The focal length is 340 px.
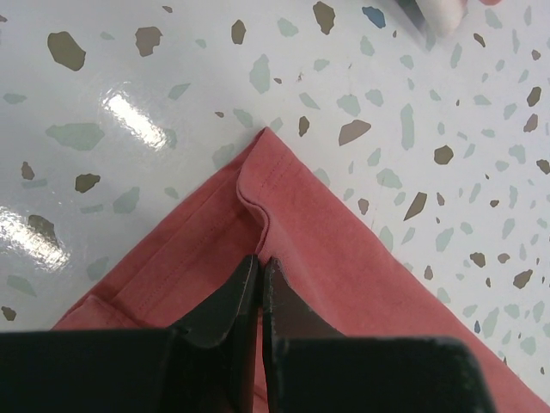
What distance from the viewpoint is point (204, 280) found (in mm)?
191

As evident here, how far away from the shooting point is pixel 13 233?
160mm

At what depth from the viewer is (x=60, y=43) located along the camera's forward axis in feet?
0.532

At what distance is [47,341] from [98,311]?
157 mm

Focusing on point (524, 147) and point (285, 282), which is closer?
point (285, 282)

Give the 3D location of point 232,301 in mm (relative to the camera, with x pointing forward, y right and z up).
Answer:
(92, -13, -25)

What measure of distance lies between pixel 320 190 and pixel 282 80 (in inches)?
2.79

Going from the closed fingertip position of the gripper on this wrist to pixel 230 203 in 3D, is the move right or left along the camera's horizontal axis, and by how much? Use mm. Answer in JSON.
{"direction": "left", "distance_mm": 20}

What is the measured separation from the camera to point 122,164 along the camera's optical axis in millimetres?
175

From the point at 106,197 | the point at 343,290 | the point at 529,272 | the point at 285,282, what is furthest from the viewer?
the point at 529,272

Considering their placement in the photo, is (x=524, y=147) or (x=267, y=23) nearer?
(x=267, y=23)

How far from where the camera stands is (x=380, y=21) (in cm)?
22.5

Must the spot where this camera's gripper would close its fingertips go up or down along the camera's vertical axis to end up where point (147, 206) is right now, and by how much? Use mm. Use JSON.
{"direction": "up", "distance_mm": 26}

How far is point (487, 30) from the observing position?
25.9cm

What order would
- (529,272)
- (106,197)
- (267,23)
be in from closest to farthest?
(106,197) → (267,23) → (529,272)

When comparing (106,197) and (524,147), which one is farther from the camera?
(524,147)

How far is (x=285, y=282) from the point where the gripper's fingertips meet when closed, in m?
0.040

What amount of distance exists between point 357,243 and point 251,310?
0.146 meters

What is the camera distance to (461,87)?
25.2 centimetres

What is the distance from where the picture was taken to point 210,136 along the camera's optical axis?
190 millimetres

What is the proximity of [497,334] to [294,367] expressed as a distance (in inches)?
12.70

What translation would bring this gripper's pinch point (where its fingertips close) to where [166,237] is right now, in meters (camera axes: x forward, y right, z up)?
(0.034, -0.054, 0.009)

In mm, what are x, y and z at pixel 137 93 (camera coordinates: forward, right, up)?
(175, -76, 61)

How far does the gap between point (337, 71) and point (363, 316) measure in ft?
0.534

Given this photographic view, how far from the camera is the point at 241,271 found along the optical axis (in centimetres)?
12.1

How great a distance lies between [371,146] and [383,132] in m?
0.014

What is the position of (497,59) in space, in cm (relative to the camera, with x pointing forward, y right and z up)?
(26.4, 17.3, 11.9)
